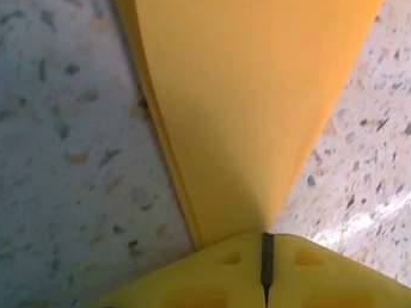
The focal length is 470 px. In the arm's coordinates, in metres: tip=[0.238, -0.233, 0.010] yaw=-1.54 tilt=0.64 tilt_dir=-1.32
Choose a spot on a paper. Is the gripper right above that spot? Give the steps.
Paper: at (238, 18)
Where the gripper would land: (260, 252)
Gap right in the picture ≈ -0.005 m
Gap up in the picture ≈ 0.049 m
Picture right, in the arm's axes = (cos(yaw), sin(yaw)) = (cos(-1.54), sin(-1.54)) = (0.031, -1.000)
Picture up, in the arm's axes = (-sin(yaw), cos(yaw)) = (1.000, 0.031)
Move = gap right × picture right + gap up × picture up = -0.005 × (0.031, -1.000) + 0.049 × (1.000, 0.031) = (0.049, 0.007) m
Target = tip + move = (0.238, -0.233) + (0.049, 0.007) = (0.287, -0.226) m
Distance to move = √(0.049² + 0.007²) = 0.049 m
Lined up (within 0.02 m)? 0.049 ≥ 0.02, so no
